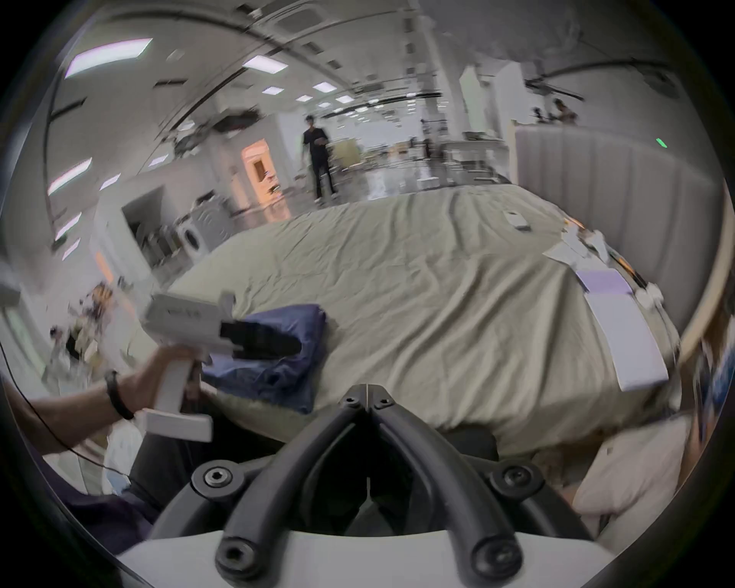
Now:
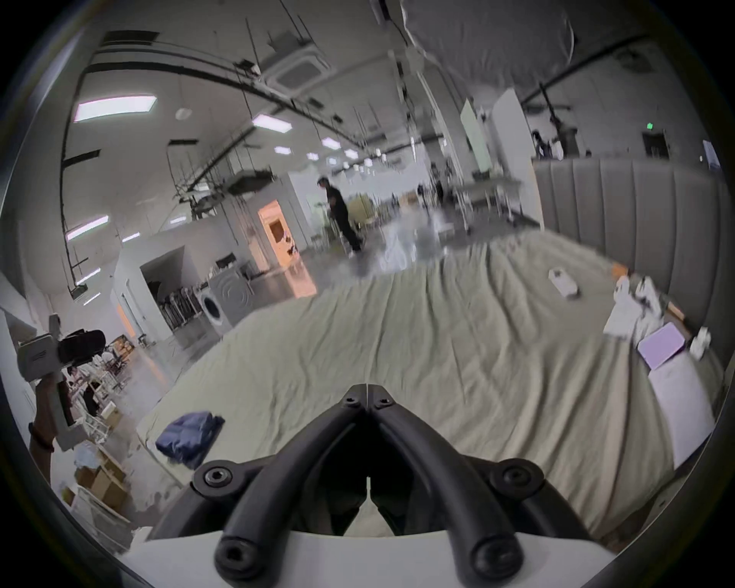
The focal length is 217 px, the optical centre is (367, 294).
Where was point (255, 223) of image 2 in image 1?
[238, 162]
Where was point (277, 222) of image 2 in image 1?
[259, 161]
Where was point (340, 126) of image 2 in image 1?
[336, 71]
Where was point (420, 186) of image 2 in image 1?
[412, 139]
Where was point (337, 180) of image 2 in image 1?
[326, 124]
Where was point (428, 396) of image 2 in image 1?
[378, 276]
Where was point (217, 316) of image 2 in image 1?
[197, 247]
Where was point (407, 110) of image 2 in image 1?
[410, 65]
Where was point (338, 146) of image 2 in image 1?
[332, 91]
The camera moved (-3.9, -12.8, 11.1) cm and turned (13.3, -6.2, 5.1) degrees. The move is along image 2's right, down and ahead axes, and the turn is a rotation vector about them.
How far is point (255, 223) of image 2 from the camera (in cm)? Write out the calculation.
Match in image 1: (238, 162)
Lens distortion: too large to triangulate
Depth: about 683.0 cm
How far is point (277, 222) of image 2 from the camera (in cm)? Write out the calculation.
Match in image 1: (259, 161)
Lens distortion: too large to triangulate
Depth: about 689.0 cm
